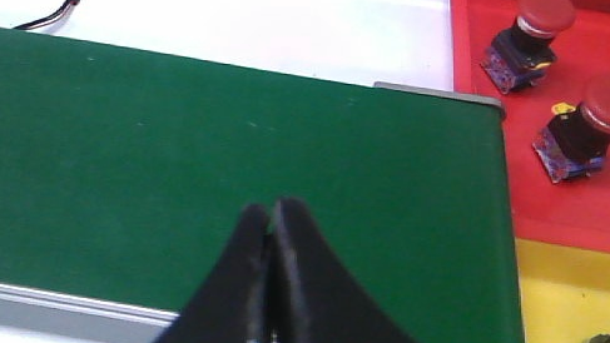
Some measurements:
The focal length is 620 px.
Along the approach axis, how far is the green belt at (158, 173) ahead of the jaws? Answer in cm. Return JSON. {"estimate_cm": 18.8}
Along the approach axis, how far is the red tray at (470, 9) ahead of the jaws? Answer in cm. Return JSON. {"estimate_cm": 40.0}
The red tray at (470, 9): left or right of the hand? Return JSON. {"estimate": "right"}
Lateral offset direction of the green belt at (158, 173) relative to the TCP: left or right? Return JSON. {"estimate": "left"}
